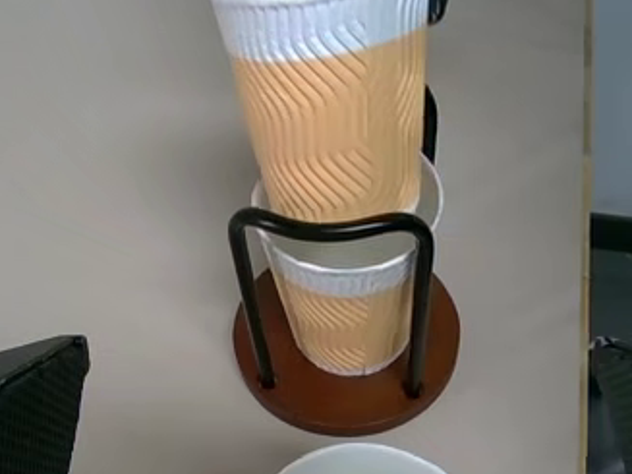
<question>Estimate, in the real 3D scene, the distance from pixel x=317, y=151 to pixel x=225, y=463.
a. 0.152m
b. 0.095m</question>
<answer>a</answer>
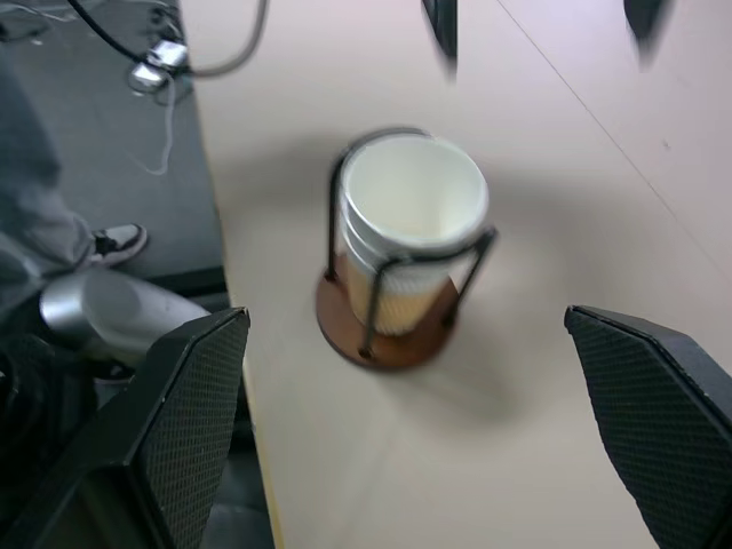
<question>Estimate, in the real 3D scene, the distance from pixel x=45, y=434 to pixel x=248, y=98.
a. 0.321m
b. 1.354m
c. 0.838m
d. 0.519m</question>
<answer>a</answer>
